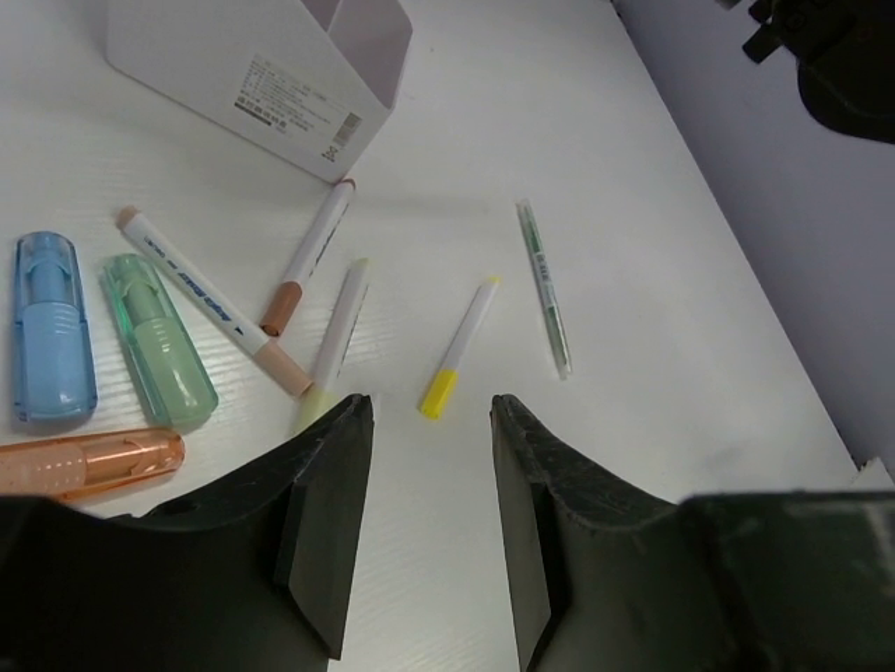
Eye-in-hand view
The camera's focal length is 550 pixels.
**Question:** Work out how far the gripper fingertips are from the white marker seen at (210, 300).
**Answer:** 16.8 centimeters.

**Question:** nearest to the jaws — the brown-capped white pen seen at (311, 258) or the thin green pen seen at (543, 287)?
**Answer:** The brown-capped white pen.

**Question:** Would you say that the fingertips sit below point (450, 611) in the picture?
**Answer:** No.

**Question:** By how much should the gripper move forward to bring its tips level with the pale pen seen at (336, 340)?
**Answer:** 10.8 centimeters.

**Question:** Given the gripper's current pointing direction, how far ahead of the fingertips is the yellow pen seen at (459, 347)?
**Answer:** 13.6 centimeters.

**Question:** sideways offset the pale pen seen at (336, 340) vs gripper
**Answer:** 5.6 centimeters to the left.

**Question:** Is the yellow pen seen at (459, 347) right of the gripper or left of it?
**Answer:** Right.

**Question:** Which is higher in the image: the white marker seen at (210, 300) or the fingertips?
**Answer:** The white marker seen at (210, 300).

